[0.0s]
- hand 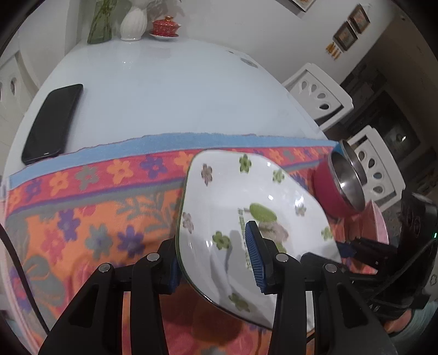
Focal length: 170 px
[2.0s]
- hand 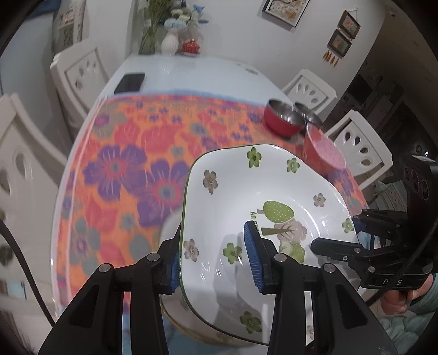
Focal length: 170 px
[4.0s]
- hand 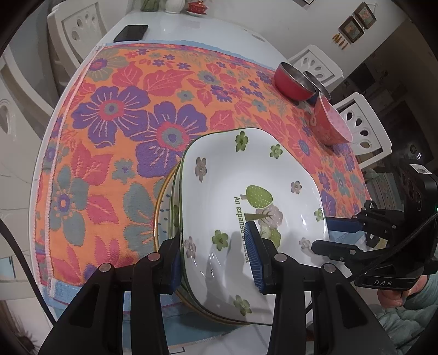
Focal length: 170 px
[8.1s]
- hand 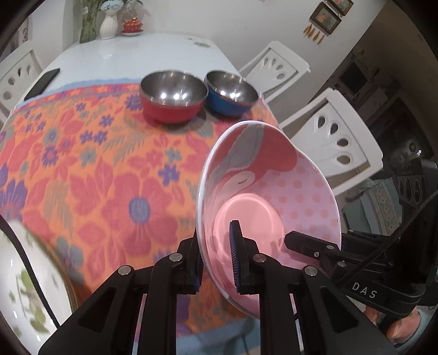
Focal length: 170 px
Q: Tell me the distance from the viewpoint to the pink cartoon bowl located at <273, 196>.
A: Roughly 17.2 cm
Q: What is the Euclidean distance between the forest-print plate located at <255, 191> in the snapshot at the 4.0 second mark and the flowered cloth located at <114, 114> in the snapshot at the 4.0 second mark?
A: Roughly 19.6 cm
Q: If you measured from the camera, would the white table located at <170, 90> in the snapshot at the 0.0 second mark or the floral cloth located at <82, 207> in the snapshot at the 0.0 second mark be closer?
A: The floral cloth
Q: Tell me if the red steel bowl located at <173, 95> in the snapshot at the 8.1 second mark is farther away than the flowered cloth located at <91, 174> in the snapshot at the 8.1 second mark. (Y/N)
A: Y
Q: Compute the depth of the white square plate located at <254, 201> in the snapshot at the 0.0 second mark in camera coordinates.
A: Roughly 17.2 cm
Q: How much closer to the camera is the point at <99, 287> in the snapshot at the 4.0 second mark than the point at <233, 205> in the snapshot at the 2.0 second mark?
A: 9.5 cm
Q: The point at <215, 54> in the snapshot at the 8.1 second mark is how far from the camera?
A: Roughly 57.5 cm
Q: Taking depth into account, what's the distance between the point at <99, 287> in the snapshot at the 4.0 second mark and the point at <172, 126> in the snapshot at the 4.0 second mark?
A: Roughly 19.5 cm
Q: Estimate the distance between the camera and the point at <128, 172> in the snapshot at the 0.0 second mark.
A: Roughly 15.4 cm
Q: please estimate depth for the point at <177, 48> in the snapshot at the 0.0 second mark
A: Roughly 40.6 cm
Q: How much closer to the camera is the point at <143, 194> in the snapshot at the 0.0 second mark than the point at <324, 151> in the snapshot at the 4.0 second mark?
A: 18.8 cm
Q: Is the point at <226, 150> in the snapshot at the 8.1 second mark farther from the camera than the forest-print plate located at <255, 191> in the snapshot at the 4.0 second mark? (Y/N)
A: N
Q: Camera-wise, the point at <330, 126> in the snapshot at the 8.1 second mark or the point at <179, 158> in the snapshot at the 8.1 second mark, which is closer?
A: The point at <179, 158> in the snapshot at the 8.1 second mark
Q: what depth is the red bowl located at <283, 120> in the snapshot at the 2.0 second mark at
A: Roughly 36.5 cm
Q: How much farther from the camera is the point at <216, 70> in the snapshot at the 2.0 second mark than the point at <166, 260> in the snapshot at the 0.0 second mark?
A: 57.4 cm
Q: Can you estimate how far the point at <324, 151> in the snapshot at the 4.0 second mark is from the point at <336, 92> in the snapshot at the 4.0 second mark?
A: Roughly 420.7 cm
